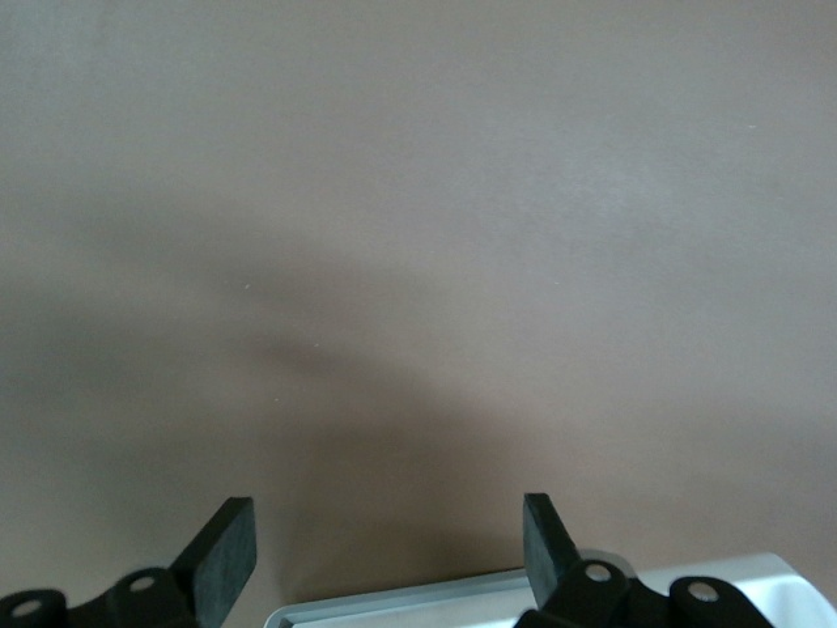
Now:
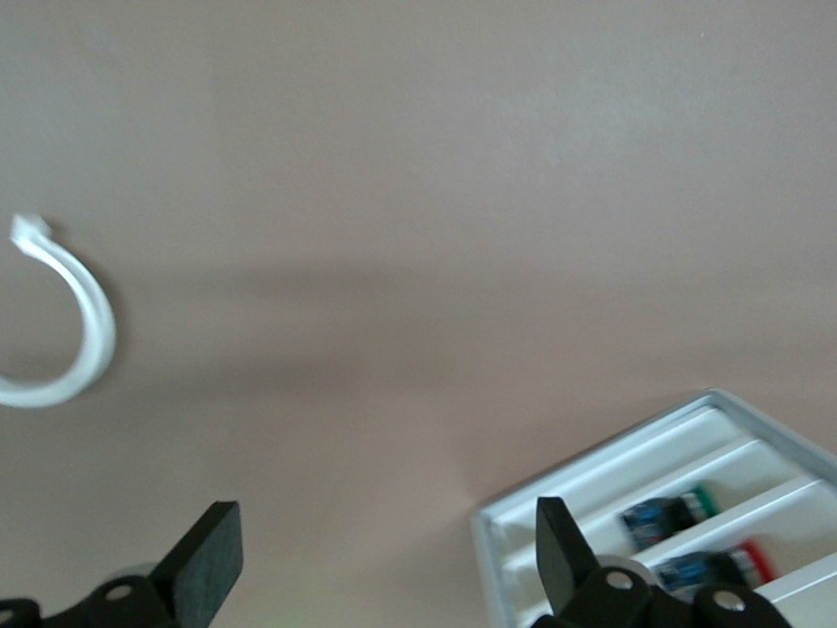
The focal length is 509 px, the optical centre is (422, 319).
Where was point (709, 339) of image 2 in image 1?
[635, 499]
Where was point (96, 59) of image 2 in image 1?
out of view
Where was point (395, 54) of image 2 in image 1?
out of view
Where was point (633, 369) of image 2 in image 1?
hidden
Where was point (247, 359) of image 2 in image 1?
[47, 309]
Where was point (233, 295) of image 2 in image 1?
[56, 220]
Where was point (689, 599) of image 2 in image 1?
on the gripper
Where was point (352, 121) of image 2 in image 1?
[288, 58]
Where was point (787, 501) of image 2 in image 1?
out of view
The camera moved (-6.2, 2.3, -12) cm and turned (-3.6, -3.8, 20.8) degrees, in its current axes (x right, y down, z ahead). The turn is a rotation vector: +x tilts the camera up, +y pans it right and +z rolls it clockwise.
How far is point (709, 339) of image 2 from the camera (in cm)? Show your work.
Same point in image 1: (635, 499)
Lens distortion: small
Corrected for the turn = (635, 499) rotated by (3.6, 3.8, -20.8) degrees = (718, 376)
Shift in y = 376 - 339 = 37 px
Pixels from centre = 376 - 319 = 57 px
Depth = (focal length * move down - pixels from centre * move ahead) / shift = (509 * 2.3 - 57 * (-12)) / 37 = (1170.7 - (-684)) / 37 = 1854.7 / 37 = 50.1 cm
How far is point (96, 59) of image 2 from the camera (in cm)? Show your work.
Same point in image 1: out of view, so can't triangulate
Estimated depth ~ 42.4 cm
